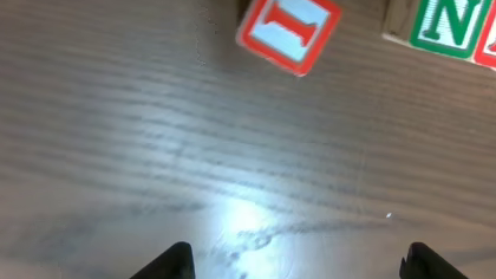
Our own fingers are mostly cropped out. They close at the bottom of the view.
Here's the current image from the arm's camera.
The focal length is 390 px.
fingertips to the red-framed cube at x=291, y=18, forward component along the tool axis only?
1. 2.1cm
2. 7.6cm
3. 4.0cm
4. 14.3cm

2

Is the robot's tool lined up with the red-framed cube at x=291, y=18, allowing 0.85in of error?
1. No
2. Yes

1

